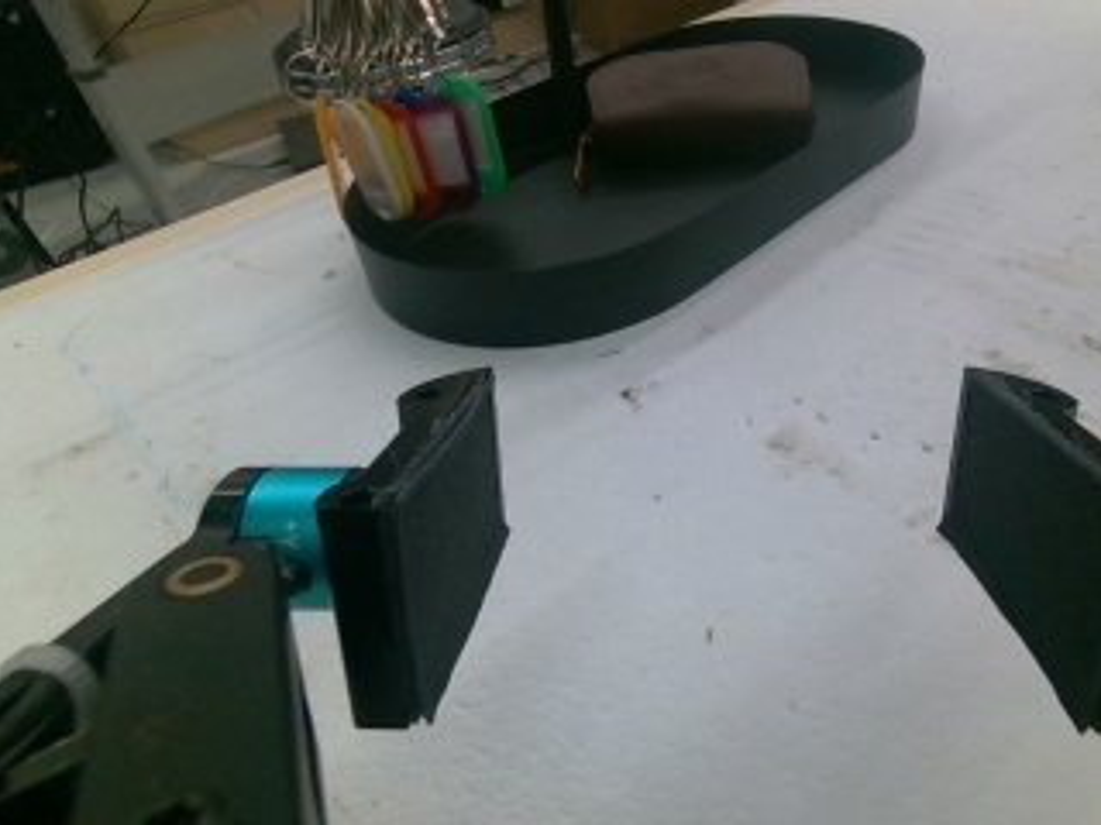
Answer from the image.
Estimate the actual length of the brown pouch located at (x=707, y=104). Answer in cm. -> Estimated 10.2 cm.
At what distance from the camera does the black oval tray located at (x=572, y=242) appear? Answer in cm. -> Approximately 30.8 cm.
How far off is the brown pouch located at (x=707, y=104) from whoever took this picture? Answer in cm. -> 33.7 cm from the camera.
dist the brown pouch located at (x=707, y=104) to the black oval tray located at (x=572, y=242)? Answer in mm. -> Roughly 94 mm in a straight line.
